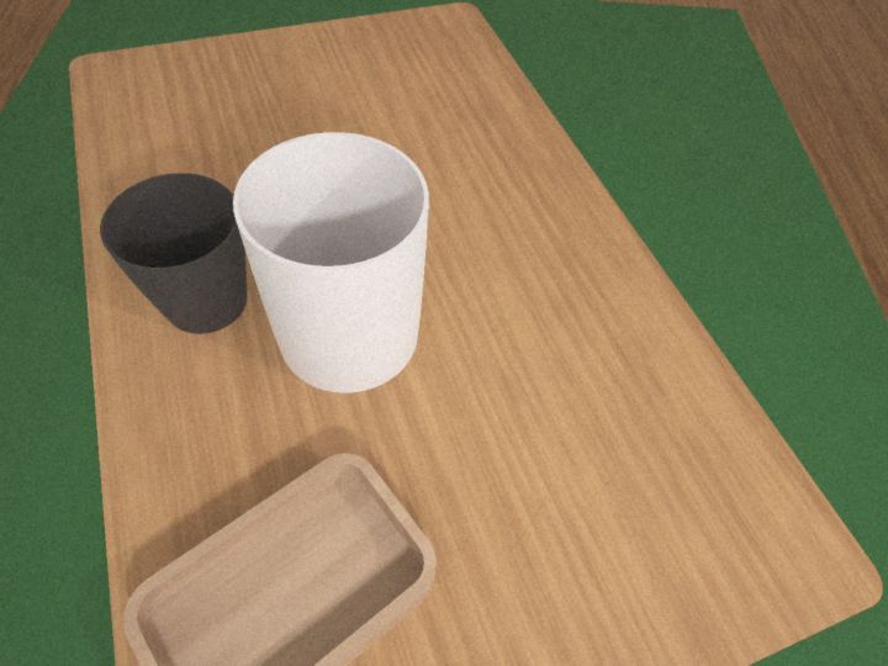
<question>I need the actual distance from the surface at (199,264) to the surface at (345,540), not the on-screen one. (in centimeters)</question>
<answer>15 centimetres</answer>
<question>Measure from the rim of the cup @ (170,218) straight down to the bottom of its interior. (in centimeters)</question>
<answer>6 centimetres</answer>
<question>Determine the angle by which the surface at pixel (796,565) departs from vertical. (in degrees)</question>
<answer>90 deg</answer>
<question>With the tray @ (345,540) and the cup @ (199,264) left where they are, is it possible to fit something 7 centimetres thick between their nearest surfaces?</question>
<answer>Yep</answer>
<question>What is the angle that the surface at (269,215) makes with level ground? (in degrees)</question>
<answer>90 deg</answer>
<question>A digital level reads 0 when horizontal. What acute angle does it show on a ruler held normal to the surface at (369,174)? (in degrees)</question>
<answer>0 deg</answer>
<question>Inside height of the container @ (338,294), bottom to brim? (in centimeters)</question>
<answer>10 centimetres</answer>
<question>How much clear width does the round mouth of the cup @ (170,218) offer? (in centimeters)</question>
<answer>6 centimetres</answer>
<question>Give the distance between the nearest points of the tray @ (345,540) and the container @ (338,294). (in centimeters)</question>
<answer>4 centimetres</answer>
